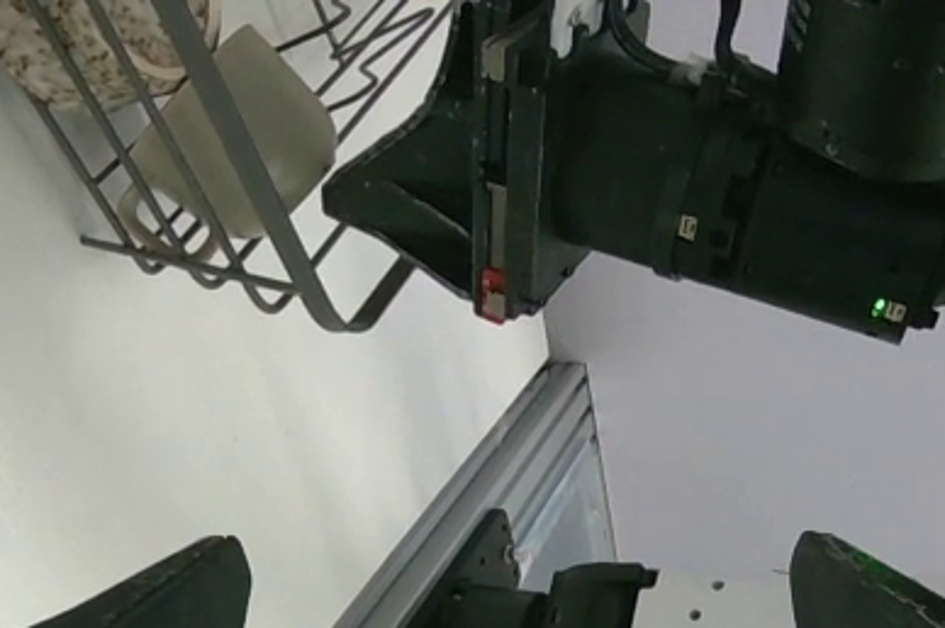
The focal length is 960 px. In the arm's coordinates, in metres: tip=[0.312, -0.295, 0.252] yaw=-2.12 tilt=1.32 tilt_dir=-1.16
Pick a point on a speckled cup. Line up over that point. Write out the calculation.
Speckled cup: pixel (18, 40)
Where the gripper would land: left of the picture
Error right in the picture: about 0.063 m
Error up in the picture: about 0.152 m
Picture right, in the arm's axes = (cos(yaw), sin(yaw)) = (cos(-2.12), sin(-2.12)) = (-0.522, -0.853)
Picture up, in the arm's axes = (-sin(yaw), cos(yaw)) = (0.853, -0.522)
Move = error right * picture right + error up * picture up = 0.063 * (-0.522, -0.853) + 0.152 * (0.853, -0.522) = (0.097, -0.133) m
Target = tip + move = (0.312, -0.295) + (0.097, -0.133) = (0.409, -0.428) m
Length of the move = sqrt(0.097^2 + (-0.133)^2) = 0.165 m
Lined up before moving (within 0.02 m)? 0.165 >= 0.02, so no
